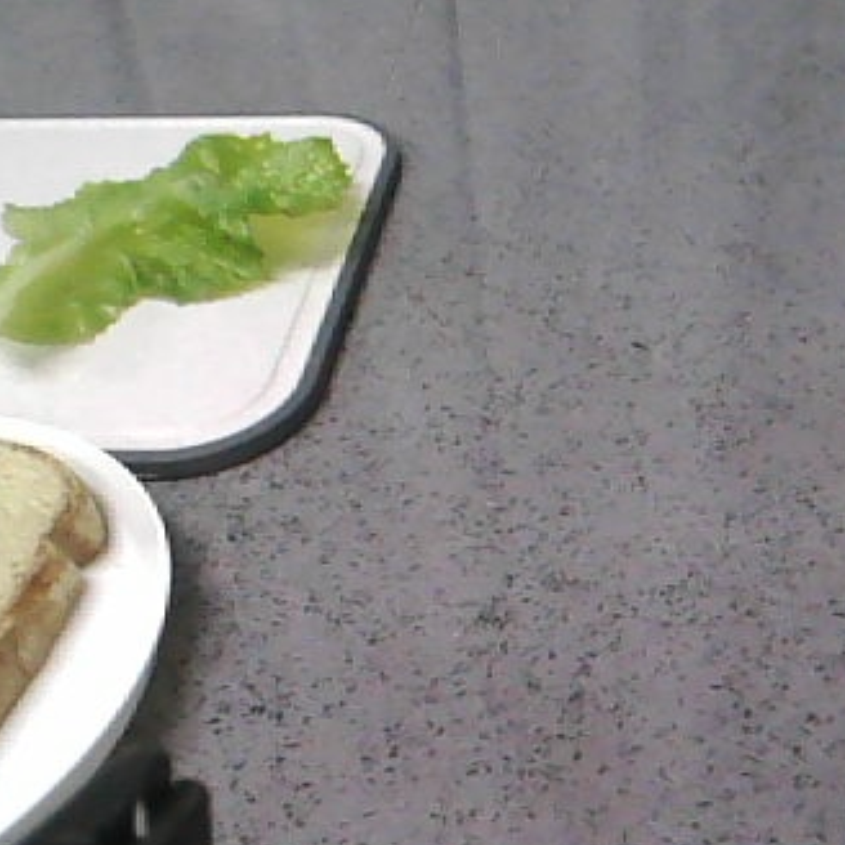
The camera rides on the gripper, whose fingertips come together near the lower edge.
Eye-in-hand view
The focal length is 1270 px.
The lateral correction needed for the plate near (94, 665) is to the left.
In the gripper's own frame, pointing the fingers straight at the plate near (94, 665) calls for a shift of 10.7 centimeters left and 8.6 centimeters down.
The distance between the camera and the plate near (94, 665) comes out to 32.2 centimeters.
